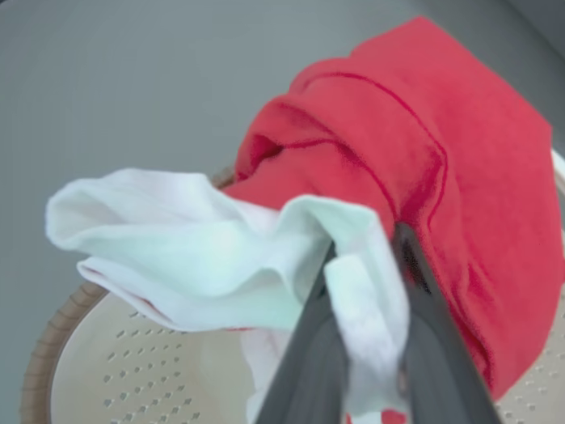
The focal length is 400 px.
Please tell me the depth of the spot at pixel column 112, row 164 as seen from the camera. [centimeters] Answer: 40.9 centimeters
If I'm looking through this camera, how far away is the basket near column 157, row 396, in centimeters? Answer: 27.6 centimeters
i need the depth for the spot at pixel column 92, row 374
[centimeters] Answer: 23.6 centimeters
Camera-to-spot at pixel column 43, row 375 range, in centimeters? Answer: 21.2 centimeters
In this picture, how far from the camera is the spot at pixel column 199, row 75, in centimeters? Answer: 42.2 centimeters
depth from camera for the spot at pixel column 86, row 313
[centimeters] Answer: 22.5 centimeters
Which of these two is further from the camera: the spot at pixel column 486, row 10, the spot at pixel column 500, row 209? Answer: The spot at pixel column 486, row 10
